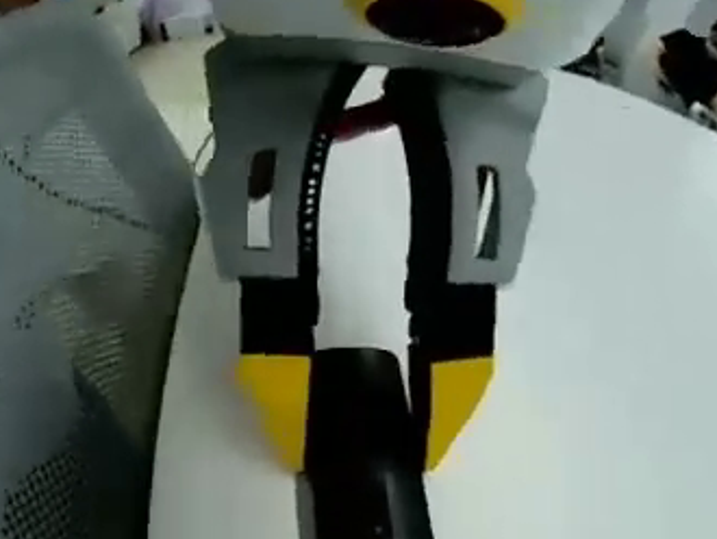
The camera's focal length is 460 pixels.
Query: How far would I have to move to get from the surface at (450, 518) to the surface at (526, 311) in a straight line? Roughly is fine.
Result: approximately 120 millimeters
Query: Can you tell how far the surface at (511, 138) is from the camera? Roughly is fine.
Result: approximately 128 millimeters
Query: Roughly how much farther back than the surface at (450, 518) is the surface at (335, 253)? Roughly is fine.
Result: approximately 101 millimeters
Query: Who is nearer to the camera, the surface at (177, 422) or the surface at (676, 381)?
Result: the surface at (177, 422)
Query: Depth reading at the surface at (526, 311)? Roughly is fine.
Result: approximately 226 millimeters
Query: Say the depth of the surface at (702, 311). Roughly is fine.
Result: approximately 255 millimeters
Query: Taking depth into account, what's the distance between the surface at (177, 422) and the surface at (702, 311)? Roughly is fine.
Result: approximately 325 millimeters
